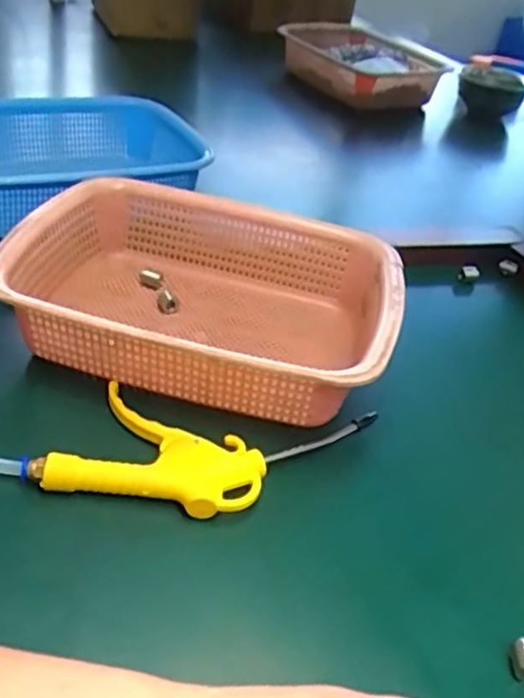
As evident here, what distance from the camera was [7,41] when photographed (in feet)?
4.193

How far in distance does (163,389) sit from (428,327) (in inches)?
10.34

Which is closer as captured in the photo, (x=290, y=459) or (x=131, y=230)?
(x=290, y=459)

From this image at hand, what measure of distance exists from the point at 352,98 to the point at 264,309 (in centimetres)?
57.9

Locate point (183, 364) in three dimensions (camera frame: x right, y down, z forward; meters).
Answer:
(-0.053, 0.010, 0.449)

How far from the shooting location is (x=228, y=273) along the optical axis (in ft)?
2.010

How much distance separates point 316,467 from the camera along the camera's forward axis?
1.492 ft

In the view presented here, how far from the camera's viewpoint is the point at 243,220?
58.7 cm

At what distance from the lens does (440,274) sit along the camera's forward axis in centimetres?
69.0

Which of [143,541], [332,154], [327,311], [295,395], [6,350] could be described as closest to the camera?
[143,541]

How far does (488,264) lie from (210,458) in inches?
16.68

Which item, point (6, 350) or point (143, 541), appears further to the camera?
point (6, 350)

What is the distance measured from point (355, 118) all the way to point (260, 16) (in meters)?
0.366

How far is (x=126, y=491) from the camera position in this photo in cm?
41.1

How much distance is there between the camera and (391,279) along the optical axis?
1.679 ft

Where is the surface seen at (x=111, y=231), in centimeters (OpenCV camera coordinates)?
(-13.7, -10.8, 60.1)

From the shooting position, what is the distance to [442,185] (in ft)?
3.986

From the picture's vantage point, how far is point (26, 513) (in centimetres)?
40.3

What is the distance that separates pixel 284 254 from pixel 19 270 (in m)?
0.231

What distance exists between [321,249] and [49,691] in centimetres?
41.8

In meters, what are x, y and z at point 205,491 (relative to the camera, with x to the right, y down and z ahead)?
(-0.035, 0.088, 0.410)

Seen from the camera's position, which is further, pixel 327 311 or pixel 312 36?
pixel 312 36

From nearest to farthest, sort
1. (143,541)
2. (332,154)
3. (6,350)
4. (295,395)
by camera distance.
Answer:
(143,541), (295,395), (6,350), (332,154)
